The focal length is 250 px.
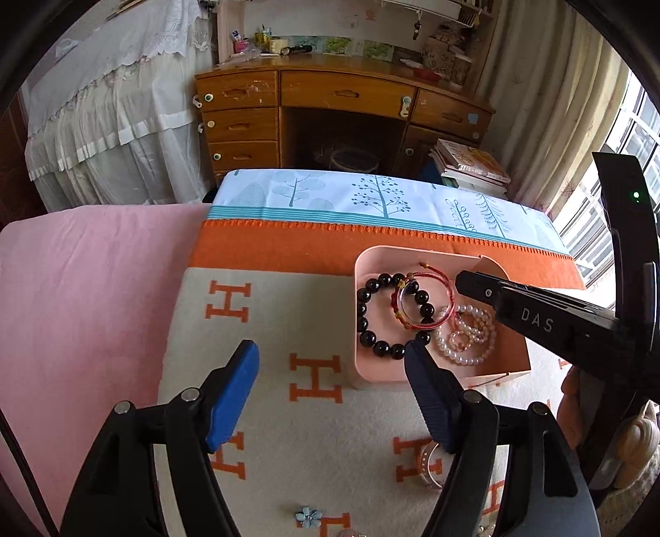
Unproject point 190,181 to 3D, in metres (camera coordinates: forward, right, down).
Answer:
(1.002, -0.648, -0.462)

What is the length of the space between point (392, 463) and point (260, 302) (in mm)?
198

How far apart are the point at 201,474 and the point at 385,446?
185 millimetres

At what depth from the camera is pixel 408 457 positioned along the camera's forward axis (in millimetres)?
176

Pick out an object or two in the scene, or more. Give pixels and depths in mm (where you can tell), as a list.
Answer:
- blue flower clip (307, 516)
- black bead bracelet (362, 314)
- wooden desk (346, 93): 735 mm
- metal bangle (425, 461)
- pearl bracelet (461, 359)
- pink tray (412, 248)

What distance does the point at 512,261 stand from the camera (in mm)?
308

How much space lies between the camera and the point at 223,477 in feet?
0.505

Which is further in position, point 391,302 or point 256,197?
point 256,197

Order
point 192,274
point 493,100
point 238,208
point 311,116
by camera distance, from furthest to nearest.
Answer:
point 311,116, point 493,100, point 238,208, point 192,274

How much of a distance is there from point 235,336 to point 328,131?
1236mm

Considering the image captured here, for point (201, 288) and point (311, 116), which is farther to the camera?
point (311, 116)

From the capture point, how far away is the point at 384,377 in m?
0.212

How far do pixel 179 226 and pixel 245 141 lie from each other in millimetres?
662

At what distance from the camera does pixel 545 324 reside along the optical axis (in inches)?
3.04

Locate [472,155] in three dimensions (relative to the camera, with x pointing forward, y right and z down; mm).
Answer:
(697, 498, -428)

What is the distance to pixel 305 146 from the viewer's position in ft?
3.801

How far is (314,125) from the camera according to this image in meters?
1.115

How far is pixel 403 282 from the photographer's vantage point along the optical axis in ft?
0.818
